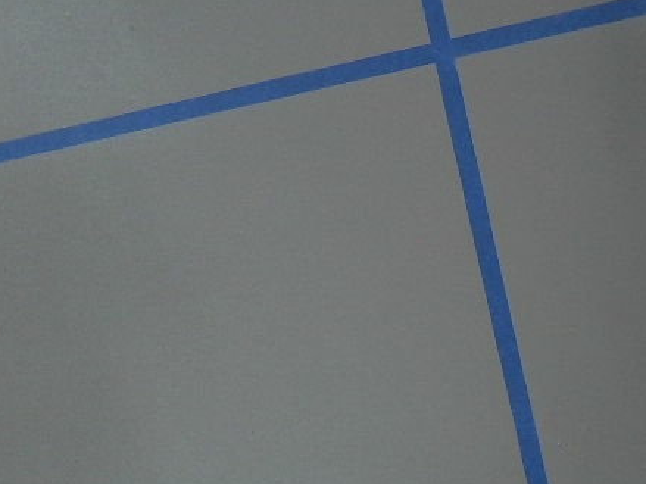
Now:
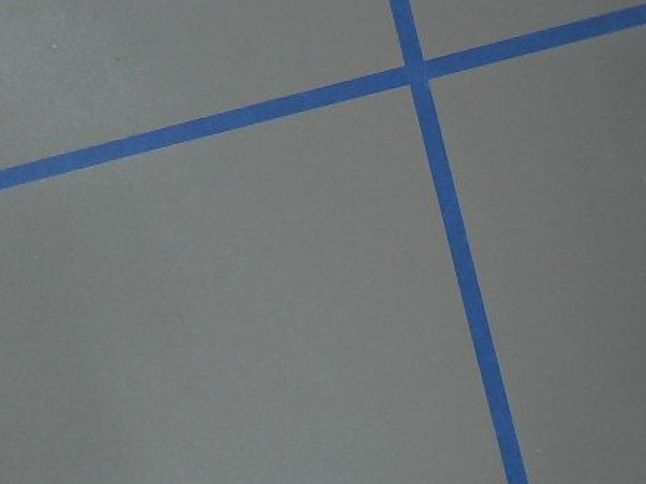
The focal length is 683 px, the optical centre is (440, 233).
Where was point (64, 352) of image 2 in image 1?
[72, 330]
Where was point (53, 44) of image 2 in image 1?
[66, 12]
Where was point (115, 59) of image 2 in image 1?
[130, 29]
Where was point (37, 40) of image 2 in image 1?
[50, 7]
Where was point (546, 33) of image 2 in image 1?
[579, 12]
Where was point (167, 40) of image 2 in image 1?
[184, 10]
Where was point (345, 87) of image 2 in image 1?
[368, 64]
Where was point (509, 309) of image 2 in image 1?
[532, 299]
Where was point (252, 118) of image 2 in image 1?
[271, 94]
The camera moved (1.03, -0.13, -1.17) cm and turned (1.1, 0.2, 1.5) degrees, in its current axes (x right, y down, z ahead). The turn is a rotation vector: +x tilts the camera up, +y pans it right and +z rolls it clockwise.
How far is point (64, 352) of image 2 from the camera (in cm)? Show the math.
In image 1: (72, 330)
Lens distortion: small
With the camera's turn undone = (72, 330) rotated by (-1.1, -0.2, -1.5) degrees = (71, 353)
Shift in x = 71 - 64 = 7 px, too small to triangulate
Estimated depth ≈ 36.2 cm
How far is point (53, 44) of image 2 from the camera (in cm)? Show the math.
In image 1: (66, 12)
Lens distortion: small
With the camera's turn undone = (66, 12) rotated by (-1.1, -0.2, -1.5) degrees = (60, 36)
Shift in y = 36 - 44 = -8 px, too small to triangulate
Estimated depth ≈ 36.2 cm
